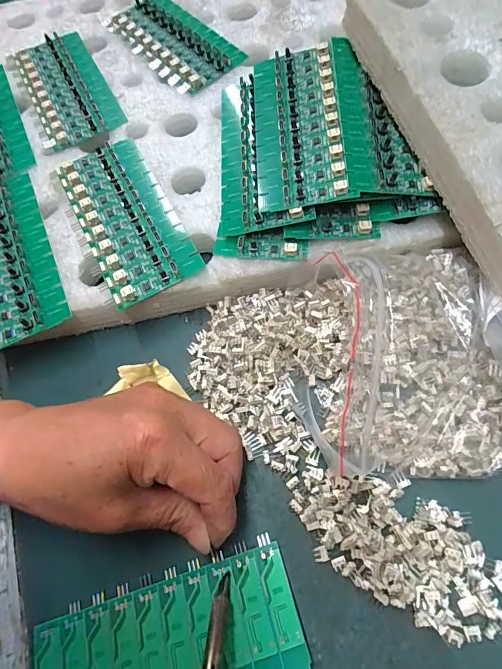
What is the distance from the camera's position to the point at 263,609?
22.0 cm

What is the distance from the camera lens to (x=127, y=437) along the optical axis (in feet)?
0.637

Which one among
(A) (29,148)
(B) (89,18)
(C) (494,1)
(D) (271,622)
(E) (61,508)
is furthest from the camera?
(B) (89,18)

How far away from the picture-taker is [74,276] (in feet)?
0.941

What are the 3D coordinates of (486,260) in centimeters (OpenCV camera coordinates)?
(13.1, -4.1, 22.6)

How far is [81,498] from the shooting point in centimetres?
19.4

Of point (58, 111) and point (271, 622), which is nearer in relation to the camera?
point (271, 622)

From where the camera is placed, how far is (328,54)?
0.291 metres

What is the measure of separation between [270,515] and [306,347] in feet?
0.336

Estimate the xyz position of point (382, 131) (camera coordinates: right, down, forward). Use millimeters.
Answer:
(85, -132, 265)

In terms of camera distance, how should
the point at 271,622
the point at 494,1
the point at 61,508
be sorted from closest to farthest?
the point at 61,508, the point at 271,622, the point at 494,1

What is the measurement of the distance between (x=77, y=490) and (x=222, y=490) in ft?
0.217

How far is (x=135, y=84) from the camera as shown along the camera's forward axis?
352 millimetres

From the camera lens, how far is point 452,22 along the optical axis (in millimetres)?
240

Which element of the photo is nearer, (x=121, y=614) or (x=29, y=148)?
(x=121, y=614)

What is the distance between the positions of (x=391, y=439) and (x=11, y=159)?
34.8cm

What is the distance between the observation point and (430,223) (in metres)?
0.265

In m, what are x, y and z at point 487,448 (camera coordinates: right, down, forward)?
(0.131, 0.063, 0.228)

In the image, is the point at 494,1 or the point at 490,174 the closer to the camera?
the point at 490,174

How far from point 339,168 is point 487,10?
4.86 inches

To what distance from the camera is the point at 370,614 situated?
0.219 meters

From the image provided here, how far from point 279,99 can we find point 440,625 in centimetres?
32.9

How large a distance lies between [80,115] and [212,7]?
0.171m
